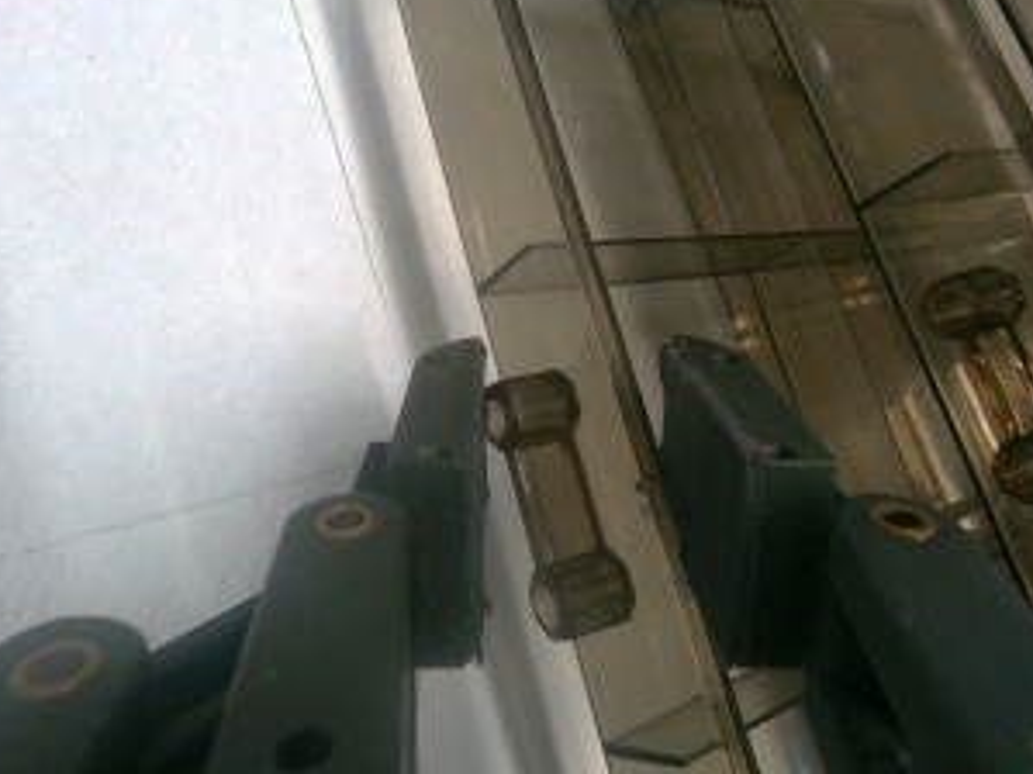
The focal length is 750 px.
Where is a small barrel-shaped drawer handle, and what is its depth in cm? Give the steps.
Pixel: (557, 502)
Edges: (518, 379), (593, 631)
Span in pixels = sqrt((593 - 518)^2 + (631 - 379)^2) = 263 px
Physical span: about 3.1 cm
Depth = focal length * physical span / span in pixels = 750 * 3.1 / 263 = 8.8 cm
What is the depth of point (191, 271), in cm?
11.9
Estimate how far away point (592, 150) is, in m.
0.161
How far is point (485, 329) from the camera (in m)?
0.134
